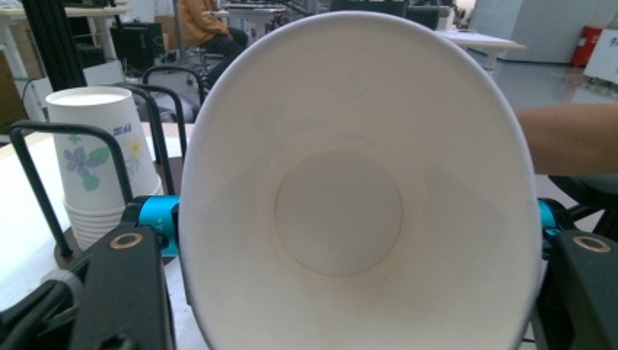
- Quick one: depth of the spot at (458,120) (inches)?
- 3 in
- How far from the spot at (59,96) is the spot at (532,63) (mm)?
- 5589 mm
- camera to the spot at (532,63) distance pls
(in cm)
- 444 cm
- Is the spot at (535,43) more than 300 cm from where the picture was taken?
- yes
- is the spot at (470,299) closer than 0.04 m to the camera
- no
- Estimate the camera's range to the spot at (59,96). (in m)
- 0.22 m
